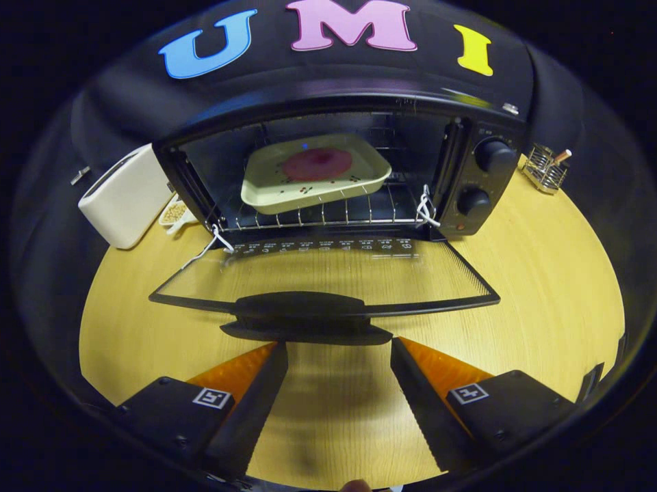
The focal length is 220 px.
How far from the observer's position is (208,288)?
25.5 centimetres

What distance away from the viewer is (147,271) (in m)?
0.288

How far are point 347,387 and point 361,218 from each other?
0.658 feet

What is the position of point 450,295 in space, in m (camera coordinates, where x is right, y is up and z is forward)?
(0.133, -0.061, 0.213)

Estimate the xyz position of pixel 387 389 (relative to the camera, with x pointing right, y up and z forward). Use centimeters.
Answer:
(5.3, -14.8, 15.8)

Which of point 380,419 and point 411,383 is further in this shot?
point 380,419

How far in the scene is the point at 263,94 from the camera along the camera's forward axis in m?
0.135

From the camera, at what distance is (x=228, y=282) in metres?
0.258

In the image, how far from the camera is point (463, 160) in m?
0.157

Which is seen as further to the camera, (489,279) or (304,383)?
(489,279)

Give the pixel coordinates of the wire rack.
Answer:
(315, 217)

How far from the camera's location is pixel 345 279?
0.242m

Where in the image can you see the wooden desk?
(541,287)

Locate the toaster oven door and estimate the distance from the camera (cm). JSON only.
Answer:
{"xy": [329, 273], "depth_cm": 25.0}

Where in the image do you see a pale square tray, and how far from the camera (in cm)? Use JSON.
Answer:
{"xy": [315, 172], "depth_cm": 24.4}

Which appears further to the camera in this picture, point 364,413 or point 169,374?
point 169,374

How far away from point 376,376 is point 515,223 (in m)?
0.325

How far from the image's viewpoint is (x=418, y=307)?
0.455 ft

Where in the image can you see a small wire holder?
(546, 168)

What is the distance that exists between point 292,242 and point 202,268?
0.136m

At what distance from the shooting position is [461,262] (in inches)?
9.21

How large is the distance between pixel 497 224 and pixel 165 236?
1.826 ft

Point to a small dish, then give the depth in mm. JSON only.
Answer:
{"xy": [177, 213], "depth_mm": 341}
